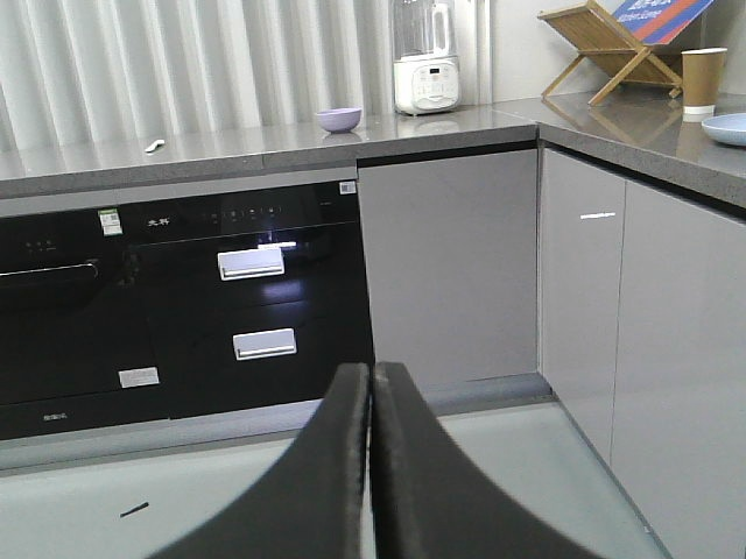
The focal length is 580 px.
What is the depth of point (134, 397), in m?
1.619
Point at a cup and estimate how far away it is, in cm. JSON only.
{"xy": [702, 79], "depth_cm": 118.1}
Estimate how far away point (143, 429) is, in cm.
166.6
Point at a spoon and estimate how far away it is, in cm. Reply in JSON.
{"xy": [153, 144], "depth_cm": 169.4}
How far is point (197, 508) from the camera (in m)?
1.467
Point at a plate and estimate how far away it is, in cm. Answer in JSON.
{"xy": [725, 129], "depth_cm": 92.3}
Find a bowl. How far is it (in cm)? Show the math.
Location: (339, 117)
Edges: (318, 122), (360, 119)
Size in pixels = sqrt((360 - 318)^2 + (122 - 119)^2) = 42 px
Real size ≈ 11.6 cm
Depth = focal length * real size / size in pixels = 580 * 11.6 / 42 = 160.2 cm
